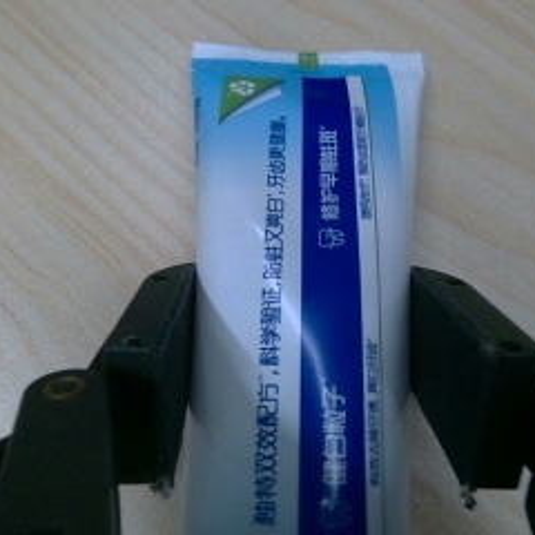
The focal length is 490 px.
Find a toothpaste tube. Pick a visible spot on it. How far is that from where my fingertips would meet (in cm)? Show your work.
Where the fingertips would meet: pixel (291, 295), depth: about 11.2 cm
Toothpaste tube: pixel (304, 117), depth: about 10.8 cm
Ahead = object depth - fingertip depth = 10.8 - 11.2 = -0.4 cm
Right of the fingertips: about 0.3 cm
Down from the fingertips: about -4.0 cm
Total distance = sqrt(ahead^2 + right^2 + down^2) = sqrt((-0.4)^2 + 0.3^2 + (-4.0)^2) = 4.0 cm
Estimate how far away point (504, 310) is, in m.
0.114
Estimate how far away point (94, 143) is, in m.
0.124
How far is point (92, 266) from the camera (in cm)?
11.6
